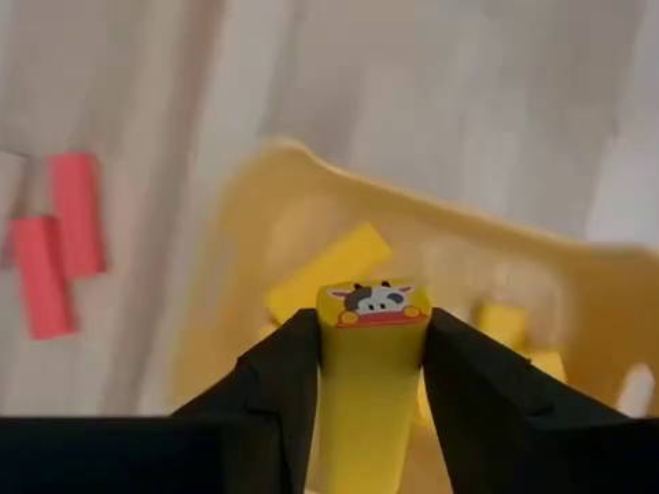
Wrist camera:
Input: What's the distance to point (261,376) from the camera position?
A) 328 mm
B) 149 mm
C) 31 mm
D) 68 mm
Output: D
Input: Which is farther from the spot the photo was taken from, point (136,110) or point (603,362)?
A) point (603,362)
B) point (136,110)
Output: B
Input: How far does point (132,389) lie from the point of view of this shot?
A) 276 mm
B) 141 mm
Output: A
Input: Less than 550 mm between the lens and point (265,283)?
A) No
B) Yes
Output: B
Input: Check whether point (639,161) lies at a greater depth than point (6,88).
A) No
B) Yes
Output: A
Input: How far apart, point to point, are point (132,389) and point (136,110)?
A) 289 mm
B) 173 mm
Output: B
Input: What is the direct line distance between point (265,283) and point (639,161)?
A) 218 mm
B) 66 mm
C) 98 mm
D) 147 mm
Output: A
